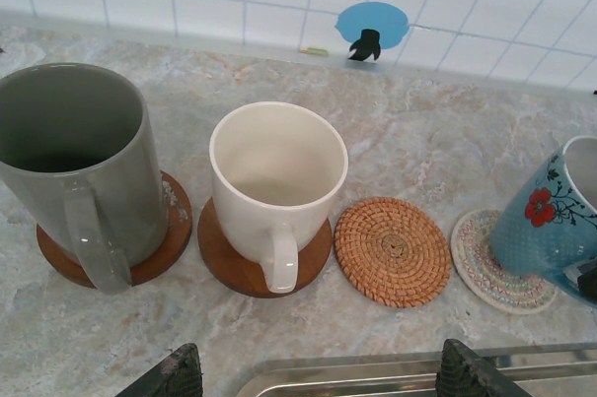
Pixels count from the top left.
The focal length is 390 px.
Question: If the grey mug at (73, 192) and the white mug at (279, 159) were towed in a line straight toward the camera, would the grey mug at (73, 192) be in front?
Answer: Yes.

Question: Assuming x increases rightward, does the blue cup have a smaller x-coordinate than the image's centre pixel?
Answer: No.

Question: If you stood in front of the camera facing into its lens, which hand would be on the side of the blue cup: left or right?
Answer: Left.

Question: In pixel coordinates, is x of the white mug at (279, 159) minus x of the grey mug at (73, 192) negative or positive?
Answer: Positive.

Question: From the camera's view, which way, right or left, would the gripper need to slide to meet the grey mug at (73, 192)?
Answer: Left.

